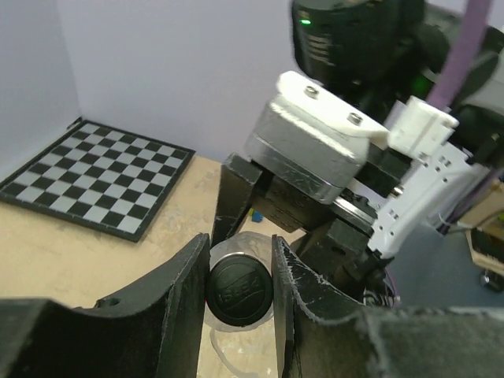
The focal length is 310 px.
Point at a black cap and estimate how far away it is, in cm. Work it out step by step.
Position in the image: (240, 283)
Endpoints: (239, 254), (239, 326)
Span in the image = 326 - 254 = 72 px
Actual span ≈ 3.0 cm
Distance = focal length × actual span / span in the image = 310 × 3.0 / 72 = 12.9 cm
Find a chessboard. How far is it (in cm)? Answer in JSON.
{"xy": [105, 179], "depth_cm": 68.0}
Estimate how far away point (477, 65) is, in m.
0.198
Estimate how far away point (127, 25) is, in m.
0.685
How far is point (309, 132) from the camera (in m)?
0.106
